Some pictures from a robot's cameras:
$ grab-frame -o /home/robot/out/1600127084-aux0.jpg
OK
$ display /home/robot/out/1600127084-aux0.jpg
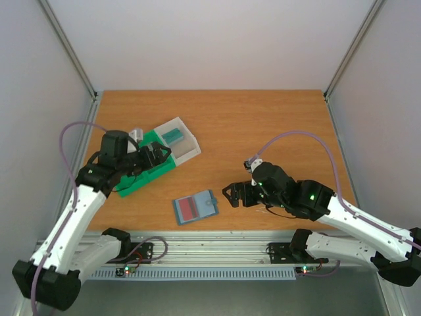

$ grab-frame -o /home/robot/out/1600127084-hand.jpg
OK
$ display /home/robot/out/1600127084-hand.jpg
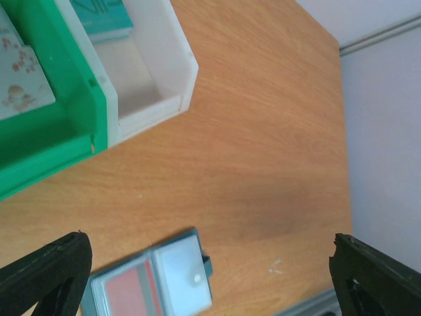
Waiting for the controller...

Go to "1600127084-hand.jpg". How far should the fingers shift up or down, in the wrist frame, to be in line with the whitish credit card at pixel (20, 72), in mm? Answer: up by 39 mm
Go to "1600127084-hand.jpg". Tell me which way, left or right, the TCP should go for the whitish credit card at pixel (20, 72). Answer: left
